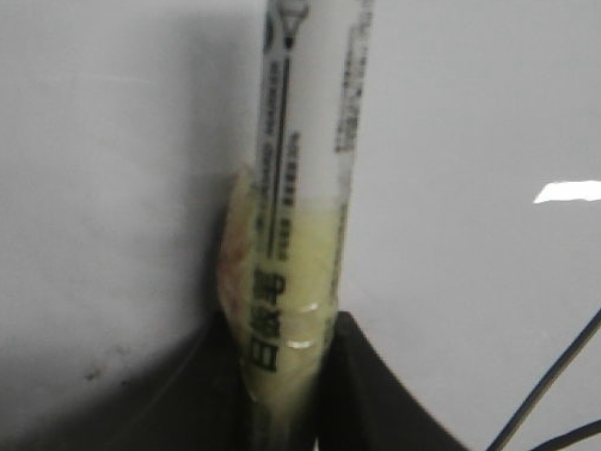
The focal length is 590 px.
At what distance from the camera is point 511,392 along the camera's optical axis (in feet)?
0.486

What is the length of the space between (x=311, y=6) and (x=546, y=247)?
0.306 ft

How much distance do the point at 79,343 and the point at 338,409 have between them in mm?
55

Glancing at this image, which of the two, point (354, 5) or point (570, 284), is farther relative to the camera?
point (570, 284)

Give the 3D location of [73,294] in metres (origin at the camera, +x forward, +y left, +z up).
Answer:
(0.114, 0.044, -0.013)

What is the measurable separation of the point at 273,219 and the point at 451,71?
0.063m

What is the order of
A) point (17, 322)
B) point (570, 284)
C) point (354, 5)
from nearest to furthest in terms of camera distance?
1. point (354, 5)
2. point (17, 322)
3. point (570, 284)

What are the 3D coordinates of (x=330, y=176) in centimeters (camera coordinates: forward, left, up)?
(8.5, -0.4, 0.7)

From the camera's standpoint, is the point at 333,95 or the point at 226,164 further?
the point at 226,164

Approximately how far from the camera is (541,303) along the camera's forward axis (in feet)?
0.478

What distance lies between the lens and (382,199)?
129 millimetres

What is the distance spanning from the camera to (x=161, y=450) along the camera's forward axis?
0.228 ft

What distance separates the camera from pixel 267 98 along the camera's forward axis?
8.4 cm

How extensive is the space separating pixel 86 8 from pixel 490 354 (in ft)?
0.381

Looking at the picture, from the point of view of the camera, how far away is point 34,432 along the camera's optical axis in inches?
4.61

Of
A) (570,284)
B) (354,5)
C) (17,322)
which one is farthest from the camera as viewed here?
(570,284)

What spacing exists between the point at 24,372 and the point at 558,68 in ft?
0.426

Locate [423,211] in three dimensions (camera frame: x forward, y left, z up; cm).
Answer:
(13.2, -2.7, 0.3)

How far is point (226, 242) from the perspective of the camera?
0.342ft

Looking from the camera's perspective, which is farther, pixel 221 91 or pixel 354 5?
pixel 221 91

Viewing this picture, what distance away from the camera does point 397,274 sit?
0.133m

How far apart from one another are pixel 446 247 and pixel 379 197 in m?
0.020

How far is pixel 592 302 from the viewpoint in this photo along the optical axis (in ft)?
0.492
